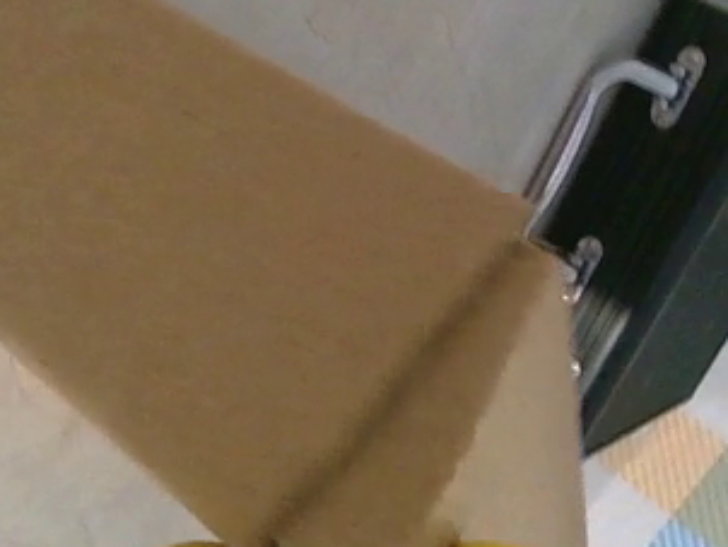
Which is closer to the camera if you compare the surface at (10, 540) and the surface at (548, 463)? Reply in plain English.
The nearer one is the surface at (548, 463).

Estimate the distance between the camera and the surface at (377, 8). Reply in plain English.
Its depth is about 0.277m.

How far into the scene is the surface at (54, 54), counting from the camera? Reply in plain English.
Its depth is about 0.112m.

